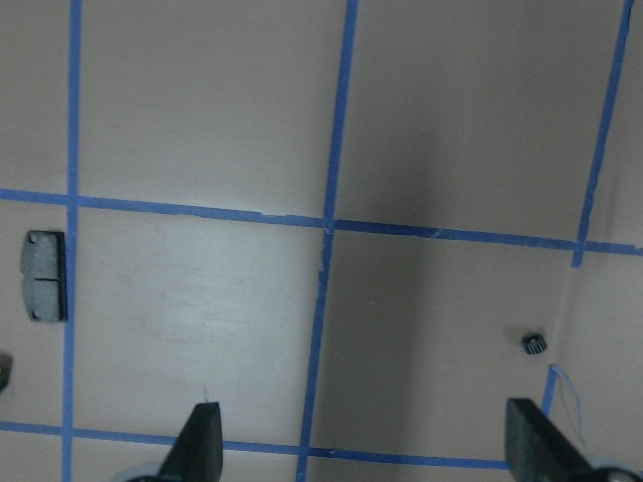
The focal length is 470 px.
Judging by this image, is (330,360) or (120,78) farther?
(330,360)

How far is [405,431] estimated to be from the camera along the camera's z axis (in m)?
0.48

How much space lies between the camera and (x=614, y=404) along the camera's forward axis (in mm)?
478

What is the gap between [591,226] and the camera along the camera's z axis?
44.5 cm

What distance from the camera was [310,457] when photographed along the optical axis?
48.4 cm

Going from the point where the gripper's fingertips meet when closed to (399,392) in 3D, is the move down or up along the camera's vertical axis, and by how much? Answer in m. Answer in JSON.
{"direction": "down", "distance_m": 0.094}

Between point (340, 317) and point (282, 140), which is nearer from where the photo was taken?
point (282, 140)

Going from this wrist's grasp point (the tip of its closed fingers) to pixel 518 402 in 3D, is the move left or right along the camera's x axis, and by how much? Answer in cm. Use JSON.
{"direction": "right", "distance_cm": 4.6}

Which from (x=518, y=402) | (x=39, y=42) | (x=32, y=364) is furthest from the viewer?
(x=32, y=364)

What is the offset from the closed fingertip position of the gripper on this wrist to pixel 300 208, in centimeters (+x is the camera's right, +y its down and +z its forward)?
(-3.4, -9.0, 27.8)

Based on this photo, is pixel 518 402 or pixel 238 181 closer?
pixel 518 402

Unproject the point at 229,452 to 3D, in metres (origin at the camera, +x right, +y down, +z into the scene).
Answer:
(-0.098, 0.217, 0.482)

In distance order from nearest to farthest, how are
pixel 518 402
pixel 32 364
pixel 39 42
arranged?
pixel 518 402, pixel 39 42, pixel 32 364

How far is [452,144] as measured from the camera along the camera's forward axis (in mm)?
429

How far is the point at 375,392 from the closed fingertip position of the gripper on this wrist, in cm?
32.8

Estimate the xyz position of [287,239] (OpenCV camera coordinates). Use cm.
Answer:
(-3.5, -0.3, 44.3)

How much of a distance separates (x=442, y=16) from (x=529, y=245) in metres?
0.23

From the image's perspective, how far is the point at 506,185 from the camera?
437mm

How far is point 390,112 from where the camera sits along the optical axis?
1.390ft

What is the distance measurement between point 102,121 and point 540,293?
443 mm

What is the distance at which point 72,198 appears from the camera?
434 millimetres

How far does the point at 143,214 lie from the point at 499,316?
0.36 m

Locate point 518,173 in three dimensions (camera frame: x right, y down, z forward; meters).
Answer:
(0.182, -0.065, 0.435)

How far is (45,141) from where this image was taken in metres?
0.42

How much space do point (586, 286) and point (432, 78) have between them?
0.25 meters

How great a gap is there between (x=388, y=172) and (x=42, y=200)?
323 mm

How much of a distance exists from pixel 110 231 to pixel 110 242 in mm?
11
